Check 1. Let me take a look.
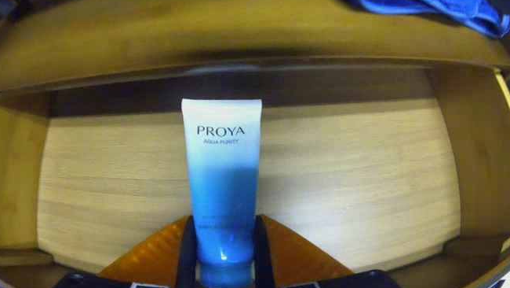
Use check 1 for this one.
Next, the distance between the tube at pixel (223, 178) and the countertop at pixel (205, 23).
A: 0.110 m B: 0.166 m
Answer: A: 0.110 m
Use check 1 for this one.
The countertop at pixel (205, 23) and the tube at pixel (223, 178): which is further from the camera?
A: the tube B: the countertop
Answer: B: the countertop
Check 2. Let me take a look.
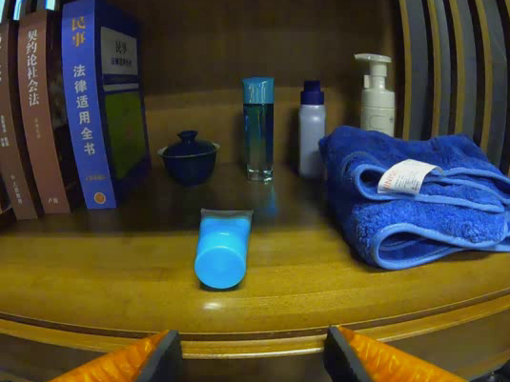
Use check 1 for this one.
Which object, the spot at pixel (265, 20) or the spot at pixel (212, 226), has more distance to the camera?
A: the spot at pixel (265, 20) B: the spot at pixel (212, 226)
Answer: A: the spot at pixel (265, 20)
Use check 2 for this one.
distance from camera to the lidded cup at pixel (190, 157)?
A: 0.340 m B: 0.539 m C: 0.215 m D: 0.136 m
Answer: A: 0.340 m
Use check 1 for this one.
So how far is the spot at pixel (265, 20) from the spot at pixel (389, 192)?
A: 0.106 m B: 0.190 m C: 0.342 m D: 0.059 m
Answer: B: 0.190 m
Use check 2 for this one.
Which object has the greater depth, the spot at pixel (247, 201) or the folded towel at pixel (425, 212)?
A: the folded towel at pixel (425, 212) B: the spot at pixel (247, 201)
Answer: B: the spot at pixel (247, 201)
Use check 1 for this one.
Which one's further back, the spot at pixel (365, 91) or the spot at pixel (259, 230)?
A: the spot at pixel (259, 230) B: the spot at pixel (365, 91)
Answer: B: the spot at pixel (365, 91)
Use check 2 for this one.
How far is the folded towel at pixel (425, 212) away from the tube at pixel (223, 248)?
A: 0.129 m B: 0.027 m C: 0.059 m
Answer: A: 0.129 m
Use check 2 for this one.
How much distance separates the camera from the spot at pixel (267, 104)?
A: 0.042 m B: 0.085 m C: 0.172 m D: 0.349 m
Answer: D: 0.349 m
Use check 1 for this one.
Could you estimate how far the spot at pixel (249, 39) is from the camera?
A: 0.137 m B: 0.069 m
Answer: A: 0.137 m
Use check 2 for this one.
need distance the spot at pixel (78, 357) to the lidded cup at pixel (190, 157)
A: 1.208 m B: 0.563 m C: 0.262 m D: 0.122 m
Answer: C: 0.262 m
